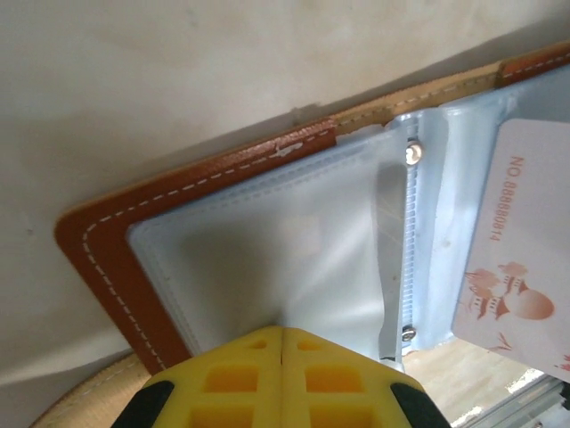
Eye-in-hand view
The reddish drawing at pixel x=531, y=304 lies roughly 7.4 cm from the fingertips.
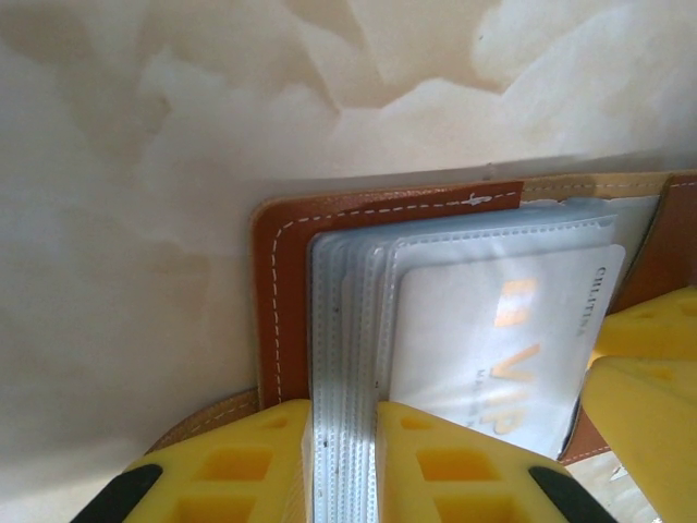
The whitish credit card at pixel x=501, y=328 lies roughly 3.9 cm from the fingertips.
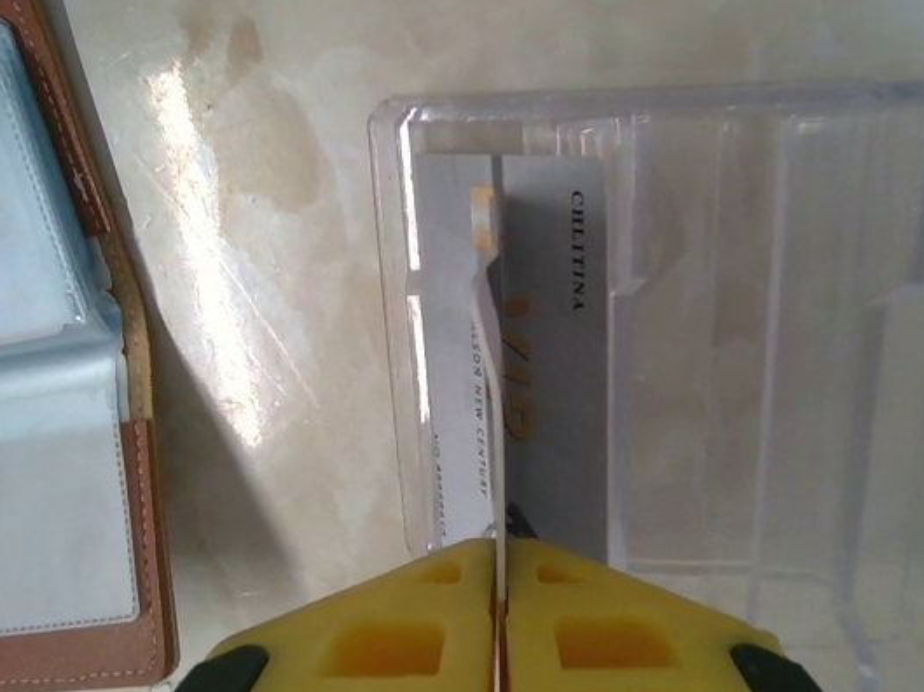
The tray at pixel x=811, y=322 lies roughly 8.7 cm from the fingertips.
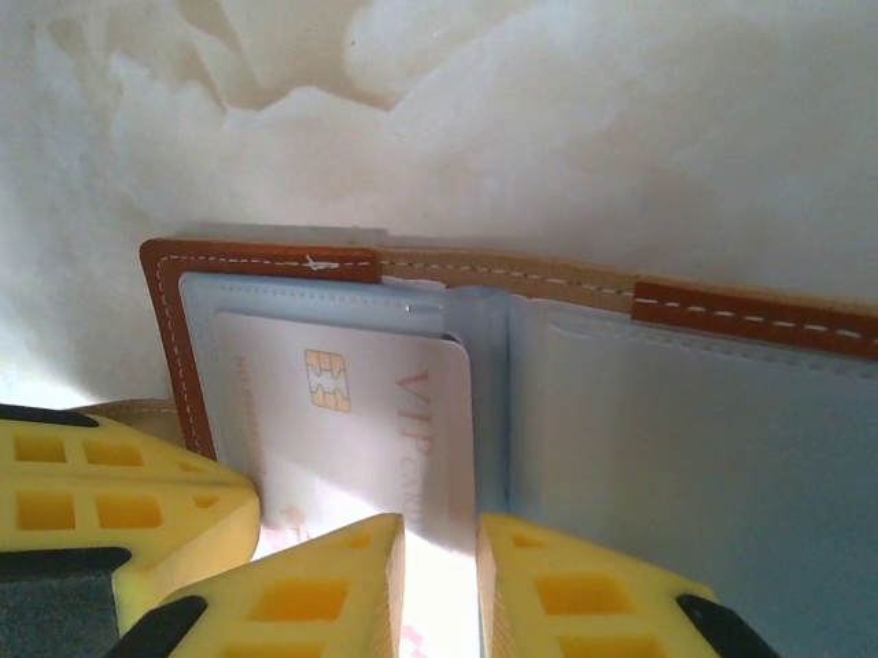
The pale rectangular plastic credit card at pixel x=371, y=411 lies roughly 2.5 cm from the fingertips.
